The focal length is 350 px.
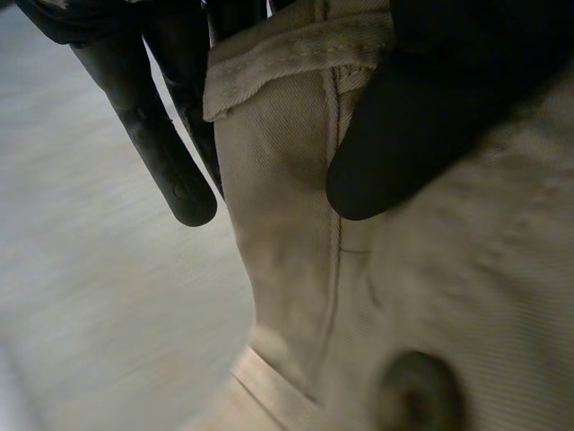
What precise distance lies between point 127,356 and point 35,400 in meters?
0.162

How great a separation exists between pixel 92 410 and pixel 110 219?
330 mm

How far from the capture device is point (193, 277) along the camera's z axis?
0.620 m

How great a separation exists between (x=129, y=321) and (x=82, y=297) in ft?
0.342

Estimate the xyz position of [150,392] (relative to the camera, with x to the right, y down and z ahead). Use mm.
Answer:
(-220, 279, 559)

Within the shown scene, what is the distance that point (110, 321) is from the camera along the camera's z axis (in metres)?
0.609

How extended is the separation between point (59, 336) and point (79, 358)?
2.27 inches

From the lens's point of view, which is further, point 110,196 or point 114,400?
point 110,196

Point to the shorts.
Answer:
(296, 206)

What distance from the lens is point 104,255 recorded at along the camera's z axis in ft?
2.147

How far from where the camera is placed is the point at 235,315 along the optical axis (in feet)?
1.926

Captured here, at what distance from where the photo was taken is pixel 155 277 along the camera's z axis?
0.628 m

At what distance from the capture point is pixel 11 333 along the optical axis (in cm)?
61.6

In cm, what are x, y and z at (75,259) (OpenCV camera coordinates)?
(-39.8, 7.8, 65.6)

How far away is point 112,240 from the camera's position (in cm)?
66.3

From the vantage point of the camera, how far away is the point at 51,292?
0.639 meters
